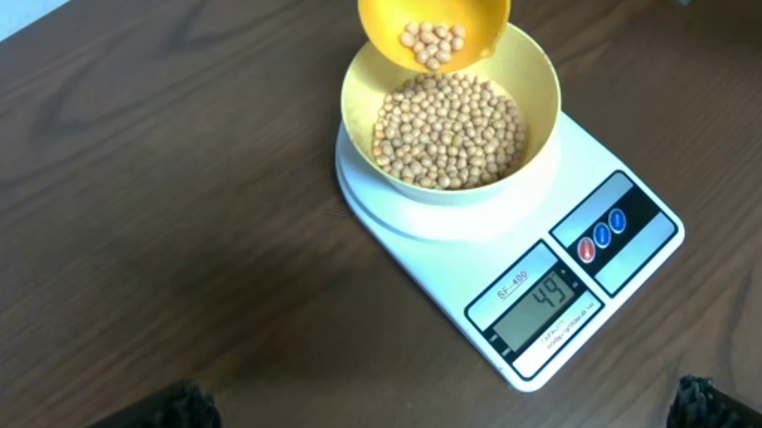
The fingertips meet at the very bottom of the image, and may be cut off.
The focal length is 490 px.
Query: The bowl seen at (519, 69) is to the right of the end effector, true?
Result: Yes
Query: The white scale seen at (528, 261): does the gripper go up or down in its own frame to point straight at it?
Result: Down
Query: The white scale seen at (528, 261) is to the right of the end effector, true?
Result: Yes
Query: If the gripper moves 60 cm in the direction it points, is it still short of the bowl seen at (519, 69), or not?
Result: No
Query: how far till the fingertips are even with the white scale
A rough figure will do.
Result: Around 19 cm
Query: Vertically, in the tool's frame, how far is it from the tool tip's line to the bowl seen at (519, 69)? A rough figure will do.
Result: Up 4 cm
